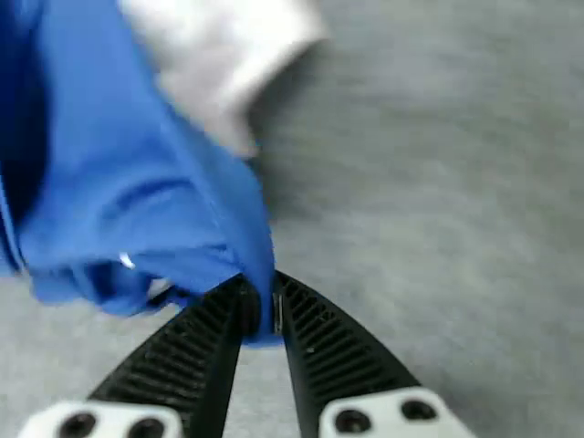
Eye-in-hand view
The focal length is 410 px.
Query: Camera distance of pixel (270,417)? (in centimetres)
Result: Approx. 25.0 cm
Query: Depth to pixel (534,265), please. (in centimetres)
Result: Approx. 22.2 cm
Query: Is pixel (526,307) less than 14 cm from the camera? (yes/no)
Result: No
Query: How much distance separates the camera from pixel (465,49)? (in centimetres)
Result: Approx. 20.1 cm
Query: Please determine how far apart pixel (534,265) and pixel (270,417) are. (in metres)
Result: Approx. 0.172 m
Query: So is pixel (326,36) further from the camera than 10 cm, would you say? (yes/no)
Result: Yes
